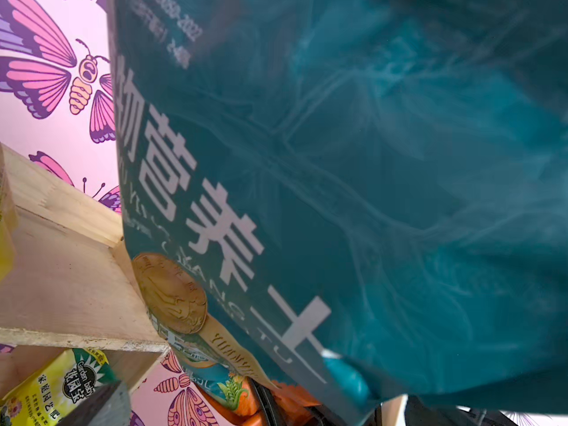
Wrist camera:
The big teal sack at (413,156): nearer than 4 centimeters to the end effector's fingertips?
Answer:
No
